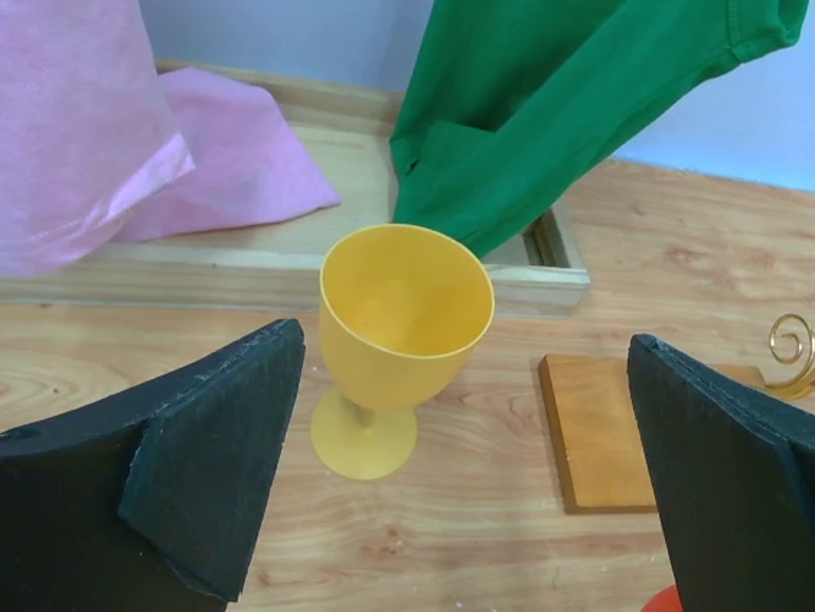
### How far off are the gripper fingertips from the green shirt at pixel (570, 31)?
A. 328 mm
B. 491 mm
A

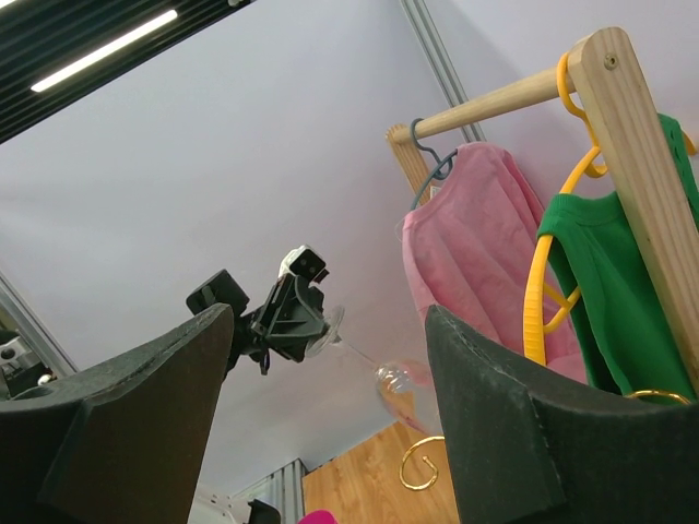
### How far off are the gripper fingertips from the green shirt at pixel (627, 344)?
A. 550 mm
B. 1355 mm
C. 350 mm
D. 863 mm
C

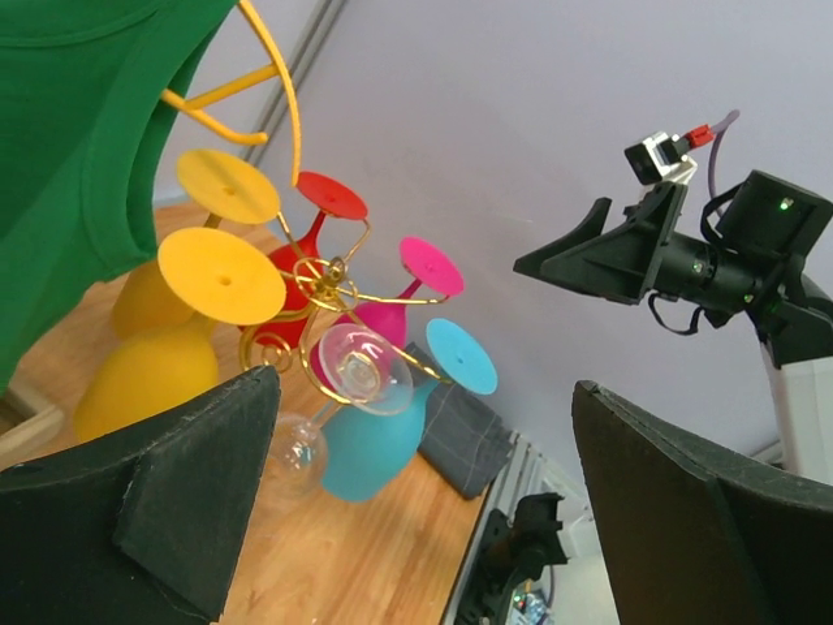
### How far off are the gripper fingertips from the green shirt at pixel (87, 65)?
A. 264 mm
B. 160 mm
A

